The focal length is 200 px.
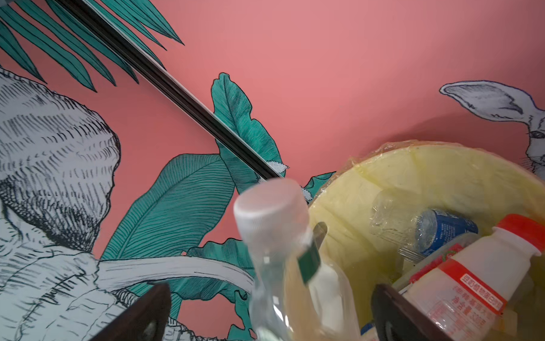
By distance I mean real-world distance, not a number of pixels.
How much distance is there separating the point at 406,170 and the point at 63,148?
0.619m

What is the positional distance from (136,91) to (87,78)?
9.1 cm

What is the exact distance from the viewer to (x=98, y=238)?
40.7cm

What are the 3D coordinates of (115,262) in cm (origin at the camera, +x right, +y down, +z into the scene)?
(-33.1, 18.0, 41.5)

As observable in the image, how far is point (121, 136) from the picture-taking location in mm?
466

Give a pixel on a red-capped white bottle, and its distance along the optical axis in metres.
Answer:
(483, 273), 0.167 metres

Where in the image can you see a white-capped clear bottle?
(273,230)

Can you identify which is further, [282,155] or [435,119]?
[282,155]

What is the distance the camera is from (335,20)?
294 mm

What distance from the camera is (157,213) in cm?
47.5

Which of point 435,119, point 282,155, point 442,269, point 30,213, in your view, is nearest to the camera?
point 442,269

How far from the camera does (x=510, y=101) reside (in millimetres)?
272

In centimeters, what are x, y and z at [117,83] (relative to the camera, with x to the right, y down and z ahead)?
(-36.9, -19.4, 48.6)

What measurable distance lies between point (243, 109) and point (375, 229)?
381 millimetres

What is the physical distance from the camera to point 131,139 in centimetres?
47.6

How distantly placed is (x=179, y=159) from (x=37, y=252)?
0.301 meters

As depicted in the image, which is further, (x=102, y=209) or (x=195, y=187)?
(x=195, y=187)

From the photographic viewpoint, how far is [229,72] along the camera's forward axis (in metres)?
0.446

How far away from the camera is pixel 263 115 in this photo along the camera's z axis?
0.498 metres

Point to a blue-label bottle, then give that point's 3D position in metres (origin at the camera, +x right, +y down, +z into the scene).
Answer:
[443, 233], at (0.217, 0.075, 0.258)
